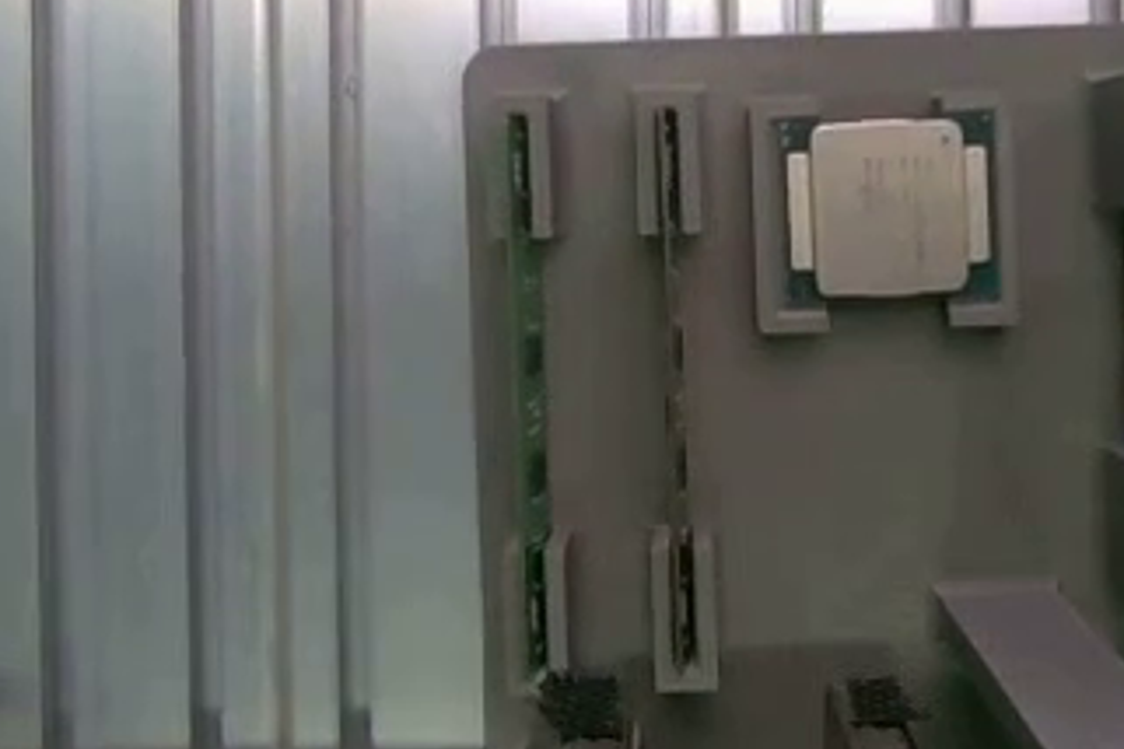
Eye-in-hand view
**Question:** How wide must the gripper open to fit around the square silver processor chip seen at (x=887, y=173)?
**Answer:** 3.8 cm.

